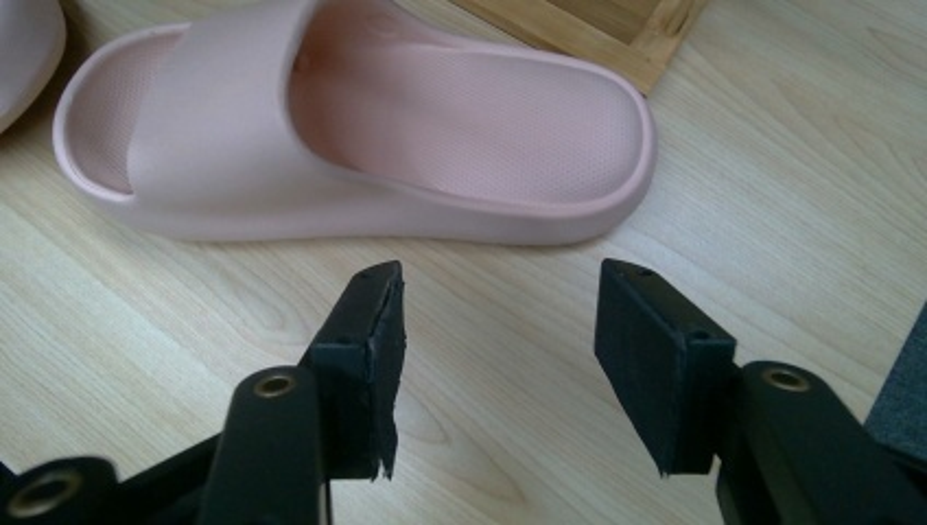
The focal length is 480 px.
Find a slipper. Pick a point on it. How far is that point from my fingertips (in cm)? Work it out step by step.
Where the fingertips would meet: at (500, 290), depth ≈ 11.2 cm
Slipper: at (287, 119), depth ≈ 15.3 cm
Ahead = object depth - fingertip depth = 15.3 - 11.2 = 4.1 cm
Right of the fingertips ≈ -6.6 cm
Down from the fingertips ≈ -5.3 cm
Distance = √(ahead² + right² + down²) = √(4.1² + (-6.6)² + (-5.3)²) = 9.4 cm
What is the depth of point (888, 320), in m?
0.213
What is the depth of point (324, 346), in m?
0.073
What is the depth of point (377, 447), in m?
0.076
